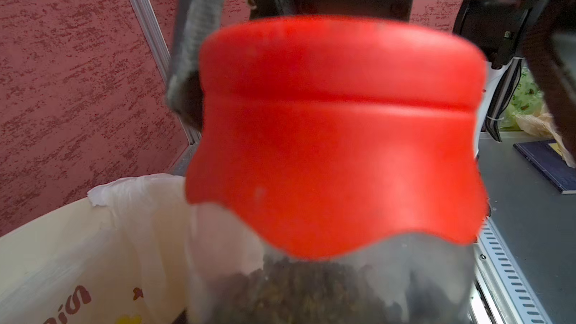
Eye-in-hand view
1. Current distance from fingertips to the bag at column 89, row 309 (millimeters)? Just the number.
300
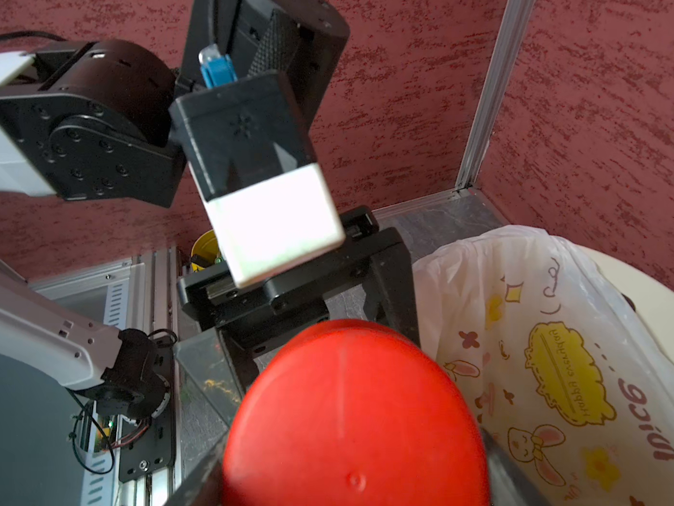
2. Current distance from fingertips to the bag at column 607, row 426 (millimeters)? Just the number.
347
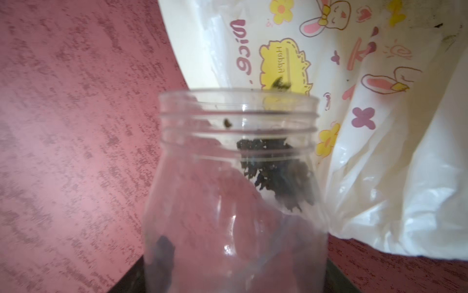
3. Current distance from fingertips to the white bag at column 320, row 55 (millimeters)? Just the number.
230
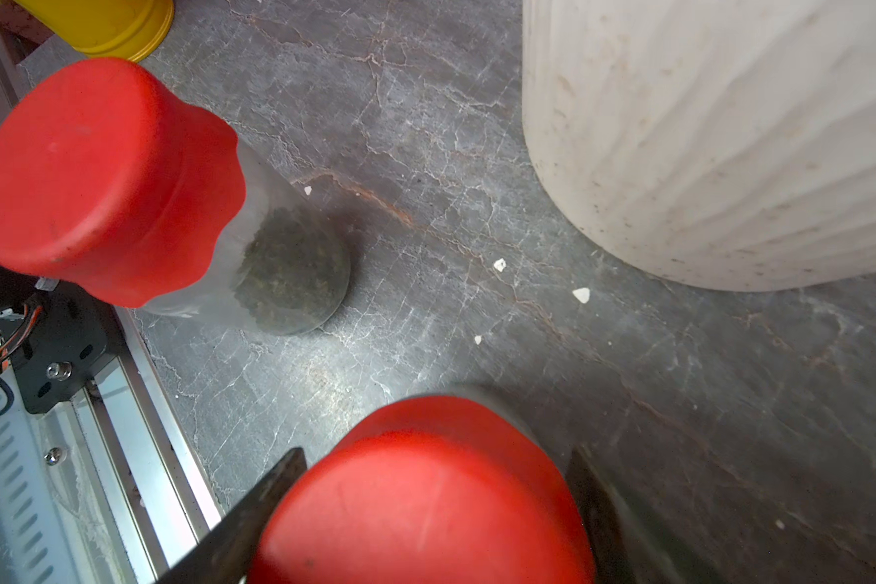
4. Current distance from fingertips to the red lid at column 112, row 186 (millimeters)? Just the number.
112
